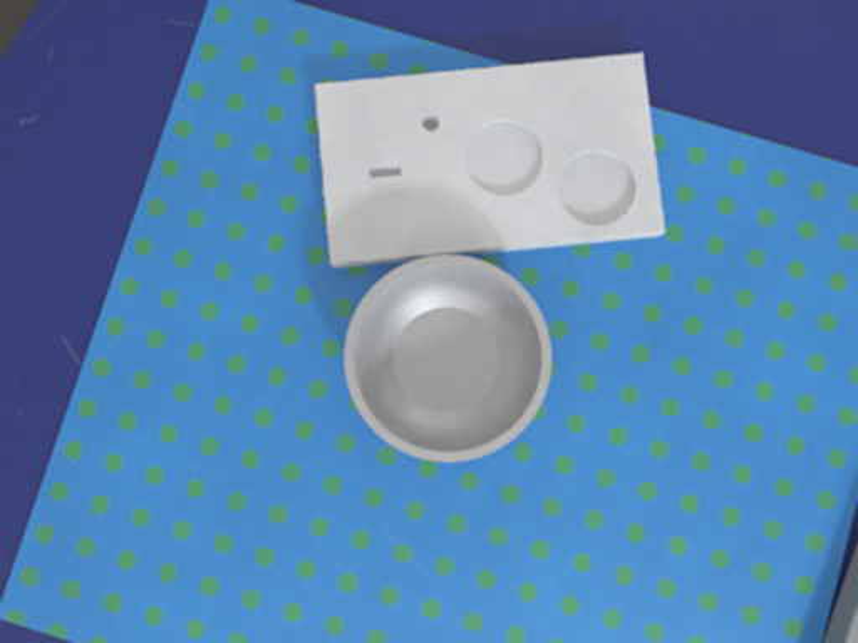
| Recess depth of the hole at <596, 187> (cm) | 0.4 |
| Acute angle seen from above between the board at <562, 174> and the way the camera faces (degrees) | 85 |
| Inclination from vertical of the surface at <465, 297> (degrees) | 50 |
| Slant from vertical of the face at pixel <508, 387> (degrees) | 46 |
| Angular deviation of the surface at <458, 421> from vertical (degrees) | 51 |
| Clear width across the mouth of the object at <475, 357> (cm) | 8.2 |
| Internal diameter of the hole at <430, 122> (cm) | 0.8 |
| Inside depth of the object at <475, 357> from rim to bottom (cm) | 2.9 |
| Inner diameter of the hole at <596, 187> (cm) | 3.7 |
